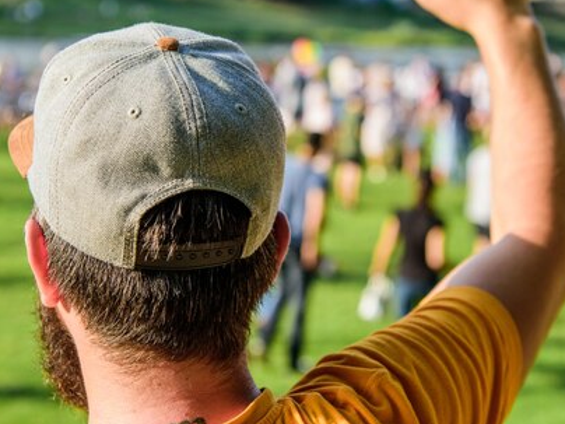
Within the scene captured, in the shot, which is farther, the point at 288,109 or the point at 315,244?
the point at 288,109

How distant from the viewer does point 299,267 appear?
22.0 feet

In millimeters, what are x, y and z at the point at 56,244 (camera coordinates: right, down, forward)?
(-273, 39, 1106)

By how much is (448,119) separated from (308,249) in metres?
8.63

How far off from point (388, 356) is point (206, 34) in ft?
1.62

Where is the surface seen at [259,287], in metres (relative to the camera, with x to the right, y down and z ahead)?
(-0.03, 0.10, 1.16)

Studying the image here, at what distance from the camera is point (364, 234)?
11284 millimetres

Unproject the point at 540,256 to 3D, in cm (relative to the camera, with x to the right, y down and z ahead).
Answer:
(40, 7, 139)

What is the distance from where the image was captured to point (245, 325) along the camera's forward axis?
3.77 feet

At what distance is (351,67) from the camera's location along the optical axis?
22.2m

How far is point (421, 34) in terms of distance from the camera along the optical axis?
50177mm

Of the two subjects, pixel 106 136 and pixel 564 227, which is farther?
pixel 564 227

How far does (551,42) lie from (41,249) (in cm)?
5848

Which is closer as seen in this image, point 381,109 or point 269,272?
point 269,272

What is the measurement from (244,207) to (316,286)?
7.79 metres

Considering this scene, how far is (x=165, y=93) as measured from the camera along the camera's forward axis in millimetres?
1048

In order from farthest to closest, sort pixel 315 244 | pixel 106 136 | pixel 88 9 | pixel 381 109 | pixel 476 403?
1. pixel 88 9
2. pixel 381 109
3. pixel 315 244
4. pixel 476 403
5. pixel 106 136

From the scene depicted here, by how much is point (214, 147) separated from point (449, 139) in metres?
14.1

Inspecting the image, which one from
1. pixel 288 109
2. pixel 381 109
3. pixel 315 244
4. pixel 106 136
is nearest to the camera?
pixel 106 136

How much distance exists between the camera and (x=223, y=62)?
1145mm

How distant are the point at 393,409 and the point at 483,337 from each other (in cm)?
20

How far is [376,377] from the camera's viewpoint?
46.2 inches

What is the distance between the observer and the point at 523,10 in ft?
5.16
